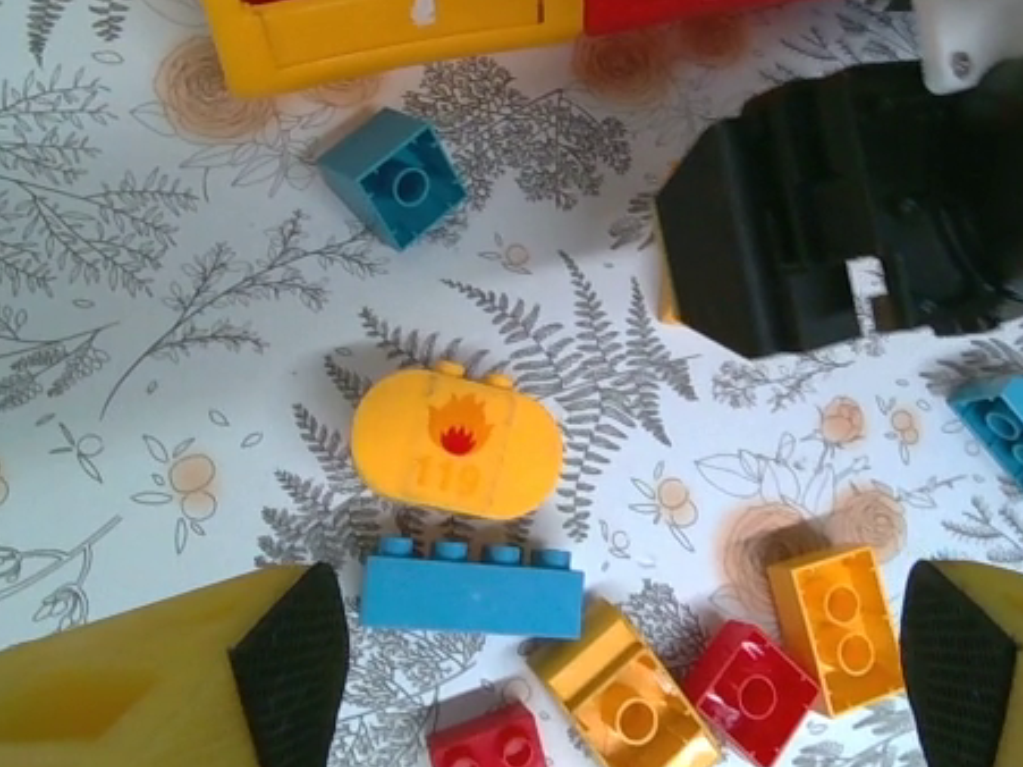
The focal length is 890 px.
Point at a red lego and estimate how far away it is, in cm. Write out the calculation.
Pixel: (751, 693)
Edge pixels: (706, 652), (794, 730)
Size in pixels = √((794 − 706)² + (730 − 652)²) = 118 px
True size ≈ 3.6 cm
Depth = focal length × true size ÷ size in pixels = 890 × 3.6 ÷ 118 = 27.2 cm
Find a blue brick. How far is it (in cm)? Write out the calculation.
Pixel: (389, 171)
Edge pixels: (359, 129), (431, 225)
Size in pixels = √((431 − 359)² + (225 − 129)²) = 120 px
True size ≈ 3.9 cm
Depth = focal length × true size ÷ size in pixels = 890 × 3.9 ÷ 120 = 28.9 cm
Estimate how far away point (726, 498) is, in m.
0.312
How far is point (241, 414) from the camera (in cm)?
27.7
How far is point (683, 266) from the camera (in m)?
0.239
